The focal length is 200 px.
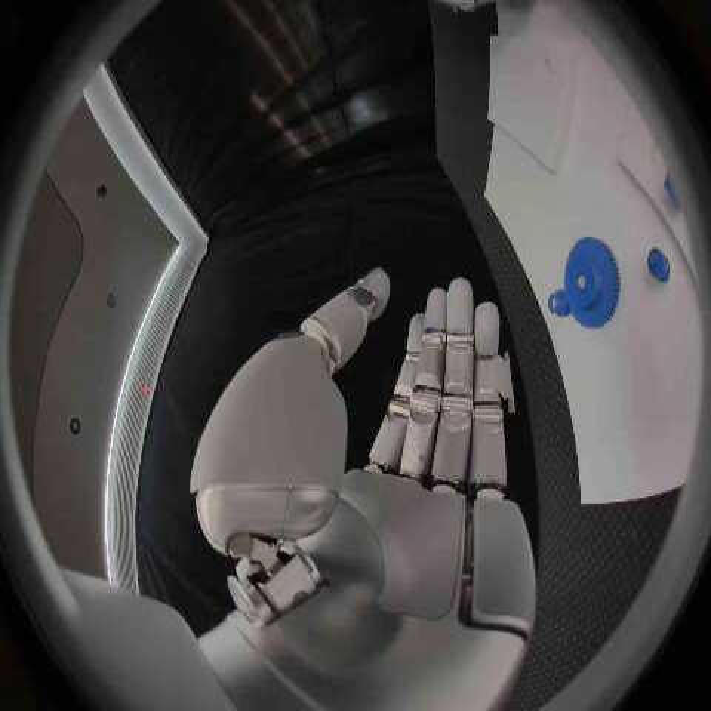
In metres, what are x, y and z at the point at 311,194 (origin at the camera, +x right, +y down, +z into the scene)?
(-0.286, -0.803, 1.081)

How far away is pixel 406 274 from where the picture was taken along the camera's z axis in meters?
0.716

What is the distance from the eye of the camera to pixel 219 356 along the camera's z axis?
0.871 metres

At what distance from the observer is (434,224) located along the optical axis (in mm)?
758

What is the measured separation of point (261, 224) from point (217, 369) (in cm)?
81.7

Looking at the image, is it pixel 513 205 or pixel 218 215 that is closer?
pixel 513 205

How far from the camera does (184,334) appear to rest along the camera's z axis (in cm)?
105.3

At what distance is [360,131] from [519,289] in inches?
42.95

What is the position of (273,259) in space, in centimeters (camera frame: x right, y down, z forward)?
(-45.2, -41.2, 97.4)

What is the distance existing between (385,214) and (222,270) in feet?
3.507

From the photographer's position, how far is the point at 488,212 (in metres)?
0.298

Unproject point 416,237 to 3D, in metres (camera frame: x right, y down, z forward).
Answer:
(0.244, -0.393, 0.760)

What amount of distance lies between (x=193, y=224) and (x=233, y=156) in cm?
67.1

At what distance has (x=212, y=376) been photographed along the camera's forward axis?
0.847m

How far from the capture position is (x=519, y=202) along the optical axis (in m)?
0.190

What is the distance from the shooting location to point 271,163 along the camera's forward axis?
3.183ft

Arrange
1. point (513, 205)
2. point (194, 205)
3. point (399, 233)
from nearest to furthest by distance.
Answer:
point (513, 205)
point (399, 233)
point (194, 205)

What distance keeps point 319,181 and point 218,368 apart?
1034mm

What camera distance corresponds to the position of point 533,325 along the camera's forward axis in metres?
0.208

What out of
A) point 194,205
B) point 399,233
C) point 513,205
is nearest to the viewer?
point 513,205

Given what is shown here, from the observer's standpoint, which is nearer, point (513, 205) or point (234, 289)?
point (513, 205)

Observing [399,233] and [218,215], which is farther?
[218,215]

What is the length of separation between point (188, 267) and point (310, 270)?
1.194 m
